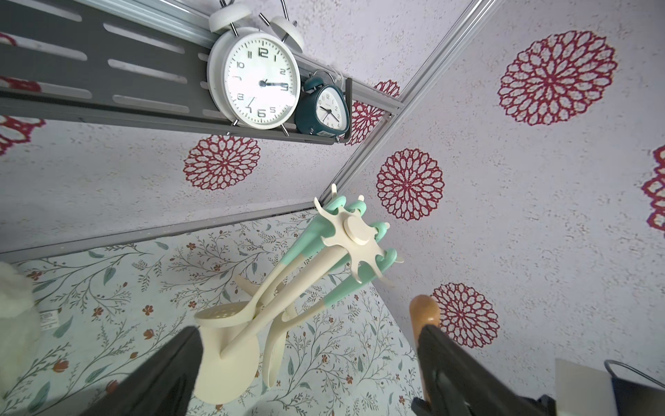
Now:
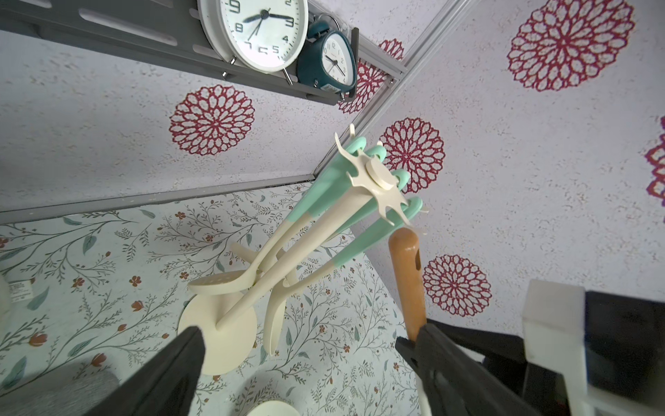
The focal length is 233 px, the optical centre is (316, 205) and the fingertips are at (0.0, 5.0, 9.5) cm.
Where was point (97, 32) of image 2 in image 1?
[124, 108]
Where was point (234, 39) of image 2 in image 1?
[236, 106]
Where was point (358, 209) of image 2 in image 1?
[340, 256]
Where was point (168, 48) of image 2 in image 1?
[180, 117]
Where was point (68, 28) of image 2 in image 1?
[103, 112]
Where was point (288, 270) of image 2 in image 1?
[287, 304]
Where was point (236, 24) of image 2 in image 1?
[237, 94]
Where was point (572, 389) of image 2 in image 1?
out of view
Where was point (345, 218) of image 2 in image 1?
[330, 264]
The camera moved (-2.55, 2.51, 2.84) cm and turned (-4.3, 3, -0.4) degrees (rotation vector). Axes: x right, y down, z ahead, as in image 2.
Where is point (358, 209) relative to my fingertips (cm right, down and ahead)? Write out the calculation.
Match in image 1: (340, 256)
Lens distortion: small
With the camera's turn undone = (340, 256) rotated by (4.3, -3, 0.4) degrees = (327, 238)
Shift in x = 327 − 358 = -31 px
Pixels from centre = 327 − 316 = 11 px
Depth = (focal length × move right − pixels from centre × move ahead) ÷ shift = (233 × (-2.55) − 11 × 2.84) ÷ (-31) = (-594.15 − 31.24) ÷ (-31) = -625.39 ÷ (-31) = 20.2 cm
Right of the camera = (x − centre x) × depth ÷ focal length = (358 − 316) × 20.2 ÷ 233 = 3.6 cm
Down from the camera = (y − centre y) × depth ÷ focal length = (209 − 205) × 20.2 ÷ 233 = 0.3 cm
Offset = (right, down, depth) − fingertips = (3.6, 0.3, 20.2) − (0.0, 5.0, 9.5) = (3.6, -4.7, 10.7) cm
Between the fingers? no
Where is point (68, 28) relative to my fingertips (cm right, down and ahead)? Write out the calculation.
Match in image 1: (103, 112)
Lens distortion: small
With the camera's turn undone = (103, 112) rotated by (4.3, -3, 0.4) degrees = (72, 84)
Shift in y = 84 − 28 = 56 px
Pixels from centre = 84 − 205 = -121 px
Depth = (focal length × move down − pixels from centre × move ahead) ÷ shift = (233 × 2.51 − (-121) × 2.84) ÷ 56 = (584.83 − (-343.64)) ÷ 56 = 928.47 ÷ 56 = 16.6 cm
Right of the camera ≈ -17.8 cm
Down from the camera ≈ -12.0 cm
Offset = (right, down, depth) − fingertips = (-17.8, -12.0, 16.6) − (0.0, 5.0, 9.5) = (-17.8, -17.0, 7.1) cm
Between the fingers? no
